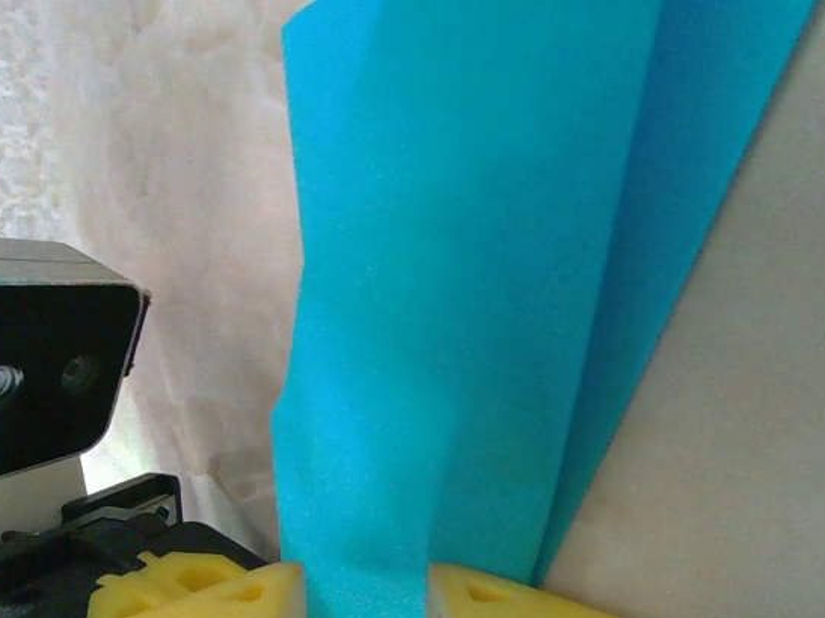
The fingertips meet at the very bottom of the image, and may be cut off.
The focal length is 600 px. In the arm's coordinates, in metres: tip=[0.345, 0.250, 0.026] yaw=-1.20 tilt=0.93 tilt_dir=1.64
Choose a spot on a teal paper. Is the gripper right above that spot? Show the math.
Teal paper: pixel (466, 131)
Spot straight below the gripper: (413, 572)
Error right in the picture ≈ 0.009 m
Error up in the picture ≈ 0.068 m
Picture right, in the arm's axes = (cos(yaw), sin(yaw)) = (cos(-1.20), sin(-1.20)) = (0.362, -0.932)
Picture up, in the arm's axes = (-sin(yaw), cos(yaw)) = (0.932, 0.362)
Move = error right × picture right + error up × picture up = 0.009 × (0.362, -0.932) + 0.068 × (0.932, 0.362) = (0.067, 0.016) m
Target = tip + move = (0.345, 0.250) + (0.067, 0.016) = (0.412, 0.266) m
Distance to move = √(0.067² + 0.016²) = 0.069 m
Lined up (within 0.02 m)? 0.069 ≥ 0.02, so no
